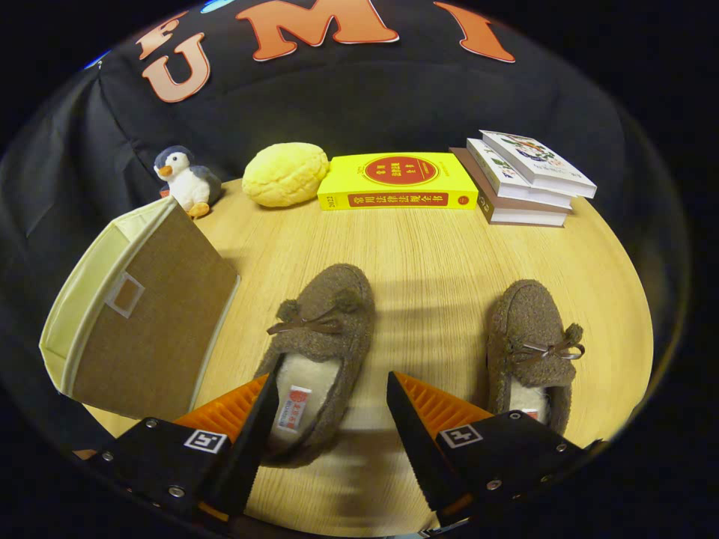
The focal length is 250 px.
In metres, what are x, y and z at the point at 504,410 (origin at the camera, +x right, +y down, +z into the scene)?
(0.114, 0.117, 0.130)

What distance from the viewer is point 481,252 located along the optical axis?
31.0 centimetres

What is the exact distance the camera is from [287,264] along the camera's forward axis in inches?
13.56

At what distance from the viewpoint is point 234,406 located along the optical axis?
3.53 inches

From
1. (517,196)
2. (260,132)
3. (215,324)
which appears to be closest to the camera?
(215,324)

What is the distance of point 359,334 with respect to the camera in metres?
0.194

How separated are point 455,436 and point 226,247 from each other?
452mm

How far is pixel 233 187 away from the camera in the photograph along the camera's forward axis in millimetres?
587

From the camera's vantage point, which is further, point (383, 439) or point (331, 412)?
point (383, 439)

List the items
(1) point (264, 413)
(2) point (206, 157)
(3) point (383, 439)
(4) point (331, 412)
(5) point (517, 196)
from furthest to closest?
1. (2) point (206, 157)
2. (5) point (517, 196)
3. (3) point (383, 439)
4. (4) point (331, 412)
5. (1) point (264, 413)

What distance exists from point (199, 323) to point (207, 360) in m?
0.058

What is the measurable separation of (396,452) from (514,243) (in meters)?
0.337

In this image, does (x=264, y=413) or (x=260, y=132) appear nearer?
(x=264, y=413)

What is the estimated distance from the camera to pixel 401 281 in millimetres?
295

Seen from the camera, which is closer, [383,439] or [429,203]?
[383,439]

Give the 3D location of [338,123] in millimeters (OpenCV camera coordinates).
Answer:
(-43, -442, 538)

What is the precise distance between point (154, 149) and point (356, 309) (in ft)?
3.597

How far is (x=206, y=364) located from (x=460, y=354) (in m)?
0.298

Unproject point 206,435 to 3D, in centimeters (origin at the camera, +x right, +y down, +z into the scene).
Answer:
(-5.2, 6.8, 5.5)

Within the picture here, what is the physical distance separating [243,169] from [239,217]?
40.5 cm

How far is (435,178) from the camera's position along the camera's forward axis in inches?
15.18

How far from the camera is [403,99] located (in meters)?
0.452

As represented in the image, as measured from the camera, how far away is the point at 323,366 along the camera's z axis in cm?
16.6
